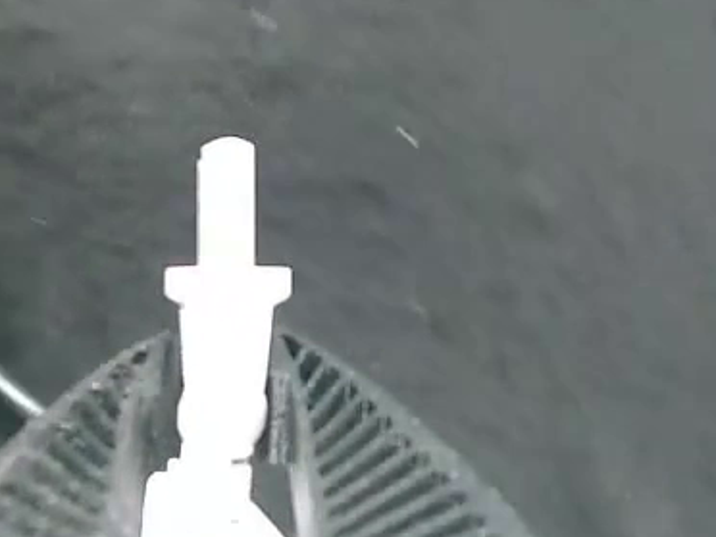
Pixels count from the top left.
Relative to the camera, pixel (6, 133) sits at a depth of 0.18 metres.
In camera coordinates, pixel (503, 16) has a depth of 0.25 metres.
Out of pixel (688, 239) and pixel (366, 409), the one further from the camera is pixel (688, 239).
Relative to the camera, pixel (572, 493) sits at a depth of 0.20 metres.
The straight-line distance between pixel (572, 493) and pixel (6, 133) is 0.15 metres.
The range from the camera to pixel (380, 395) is 0.11 metres.
